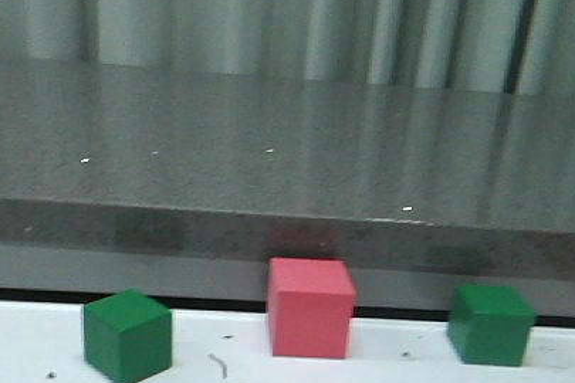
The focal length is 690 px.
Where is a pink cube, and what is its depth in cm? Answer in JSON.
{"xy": [313, 291], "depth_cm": 52.6}
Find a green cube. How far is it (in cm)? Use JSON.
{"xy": [127, 324], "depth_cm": 48.5}
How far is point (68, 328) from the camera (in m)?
0.564
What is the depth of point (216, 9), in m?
1.114
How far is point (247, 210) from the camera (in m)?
0.571
